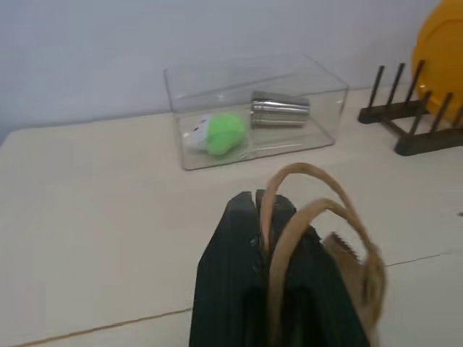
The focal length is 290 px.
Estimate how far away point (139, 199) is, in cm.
36.7
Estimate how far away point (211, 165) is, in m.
0.408
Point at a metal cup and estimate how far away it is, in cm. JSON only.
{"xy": [272, 108], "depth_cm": 45.8}
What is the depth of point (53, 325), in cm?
25.0
